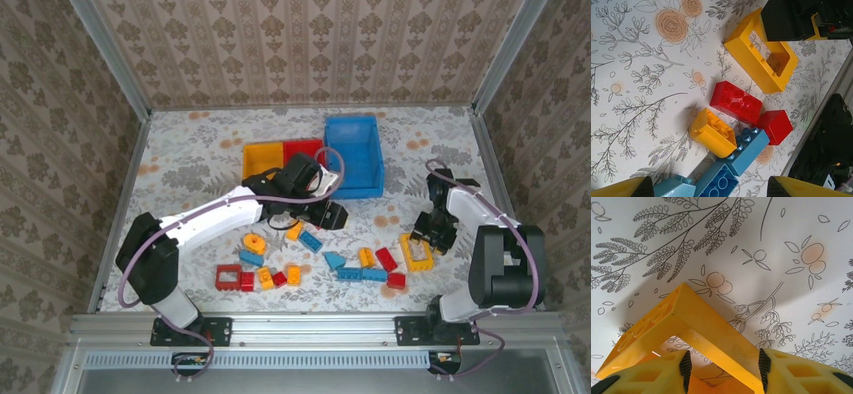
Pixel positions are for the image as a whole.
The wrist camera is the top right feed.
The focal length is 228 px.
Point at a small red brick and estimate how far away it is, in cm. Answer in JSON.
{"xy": [776, 125], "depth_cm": 29.1}
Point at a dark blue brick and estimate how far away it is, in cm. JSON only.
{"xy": [715, 194], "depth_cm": 24.6}
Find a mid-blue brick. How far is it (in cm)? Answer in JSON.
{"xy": [752, 145], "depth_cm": 26.6}
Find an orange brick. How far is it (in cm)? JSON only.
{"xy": [713, 133], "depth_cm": 23.5}
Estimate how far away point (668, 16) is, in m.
0.26
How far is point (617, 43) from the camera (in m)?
0.23
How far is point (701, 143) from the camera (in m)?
0.25
